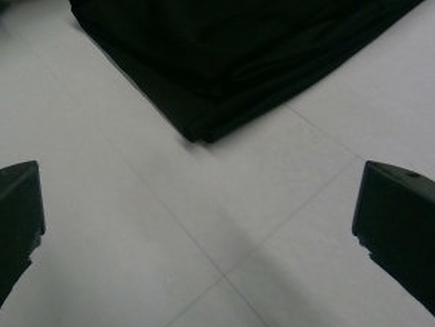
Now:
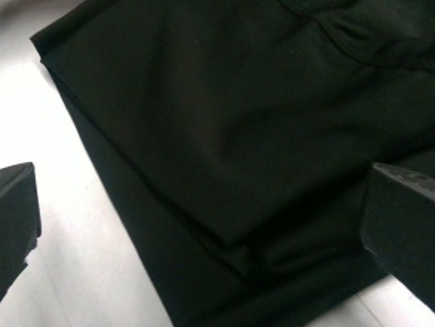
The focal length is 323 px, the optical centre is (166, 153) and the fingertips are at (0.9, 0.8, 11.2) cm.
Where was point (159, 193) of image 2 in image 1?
[164, 72]
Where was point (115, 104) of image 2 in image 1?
[131, 30]
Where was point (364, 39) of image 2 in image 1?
out of view
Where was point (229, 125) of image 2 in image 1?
[204, 28]
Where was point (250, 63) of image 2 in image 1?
out of view
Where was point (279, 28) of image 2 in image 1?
out of view
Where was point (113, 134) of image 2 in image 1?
[132, 45]
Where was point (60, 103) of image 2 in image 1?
[89, 40]
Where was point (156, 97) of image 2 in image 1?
[157, 21]
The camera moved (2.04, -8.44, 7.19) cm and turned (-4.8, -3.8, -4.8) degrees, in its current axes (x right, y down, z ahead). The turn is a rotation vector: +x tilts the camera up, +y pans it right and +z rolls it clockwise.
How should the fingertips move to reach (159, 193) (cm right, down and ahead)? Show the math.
Same point in image 1: (164, 72)
Lens distortion: small
Corrected for the turn = (164, 72) rotated by (4.8, 3.8, 4.8) degrees = (194, 43)
Shift in y = 43 - 193 = -150 px
Pixels from centre = 43 - 153 = -110 px
Depth = (focal length * move down - pixels from centre * move ahead) / shift = (323 * (-8.44) - (-110) * 7.19) / (-150) = (-2726.12 - (-790.9)) / (-150) = -1935.22 / (-150) = 12.9 cm
Right of the camera = (x - centre x) * depth / focal length = (159 - 166) * 12.9 / 323 = -0.3 cm
Down from the camera = (y - centre y) * depth / focal length = (193 - 153) * 12.9 / 323 = 1.6 cm
From the fingertips = (right, down, depth) - fingertips = (-0.3, 1.6, 12.9) - (0.9, 0.8, 11.2) = (-1.2, 0.8, 1.7) cm
Between the fingers? maybe
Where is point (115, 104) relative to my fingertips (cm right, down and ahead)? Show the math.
Same point in image 1: (131, 30)
Lens distortion: small
Corrected for the turn = (131, 30) rotated by (4.8, 3.8, 4.8) degrees = (164, -3)
Shift in y = -3 - 104 = -107 px
Pixels from centre = -3 - 153 = -156 px
Depth = (focal length * move down - pixels from centre * move ahead) / shift = (323 * (-8.44) - (-156) * 7.19) / (-107) = (-2726.12 - (-1121.64)) / (-107) = -1604.48 / (-107) = 15.0 cm
Right of the camera = (x - centre x) * depth / focal length = (115 - 166) * 15.0 / 323 = -2.4 cm
Down from the camera = (y - centre y) * depth / focal length = (104 - 153) * 15.0 / 323 = -2.3 cm
From the fingertips = (right, down, depth) - fingertips = (-2.4, -2.3, 15.0) - (0.9, 0.8, 11.2) = (-3.3, -3.1, 3.8) cm
Between the fingers? no
